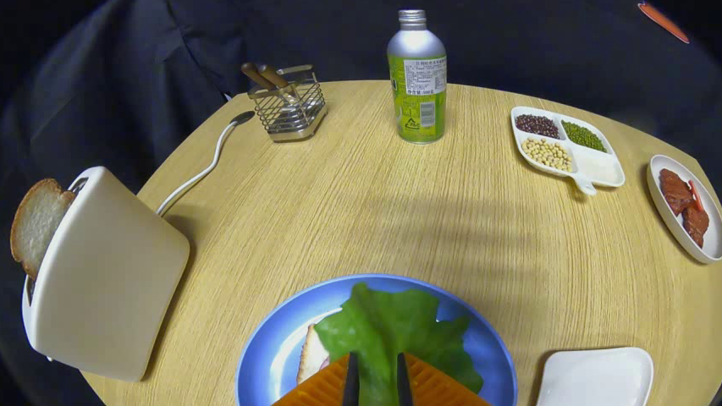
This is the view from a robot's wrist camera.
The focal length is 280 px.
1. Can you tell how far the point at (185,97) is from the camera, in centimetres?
73.8 centimetres.
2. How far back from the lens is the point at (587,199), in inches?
9.6 inches.
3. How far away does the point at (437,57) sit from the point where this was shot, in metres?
0.247 metres.
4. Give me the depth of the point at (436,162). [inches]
12.7 inches.
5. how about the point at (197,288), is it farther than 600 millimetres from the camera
No.
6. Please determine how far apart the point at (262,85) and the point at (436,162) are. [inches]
9.3 inches.
